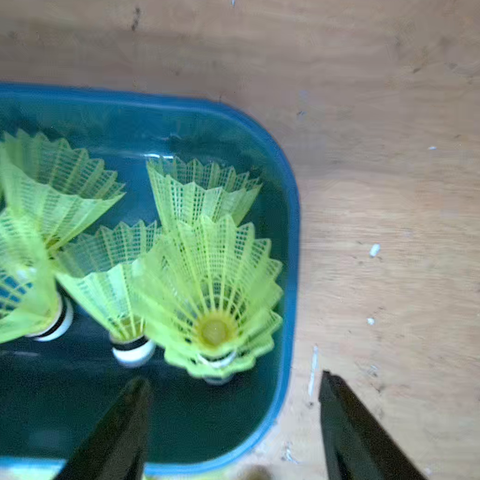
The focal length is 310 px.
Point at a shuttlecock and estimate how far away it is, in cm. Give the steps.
Pixel: (210, 292)
Edge pixels: (141, 302), (282, 292)
Span in the image = sqrt((282 - 141)^2 + (302 - 292)^2) = 141 px
Actual span: about 6.4 cm
Depth = focal length * actual span / span in the image = 310 * 6.4 / 141 = 14.1 cm
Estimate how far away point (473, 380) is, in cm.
21.2
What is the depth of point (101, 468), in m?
0.068
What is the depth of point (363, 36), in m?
0.204
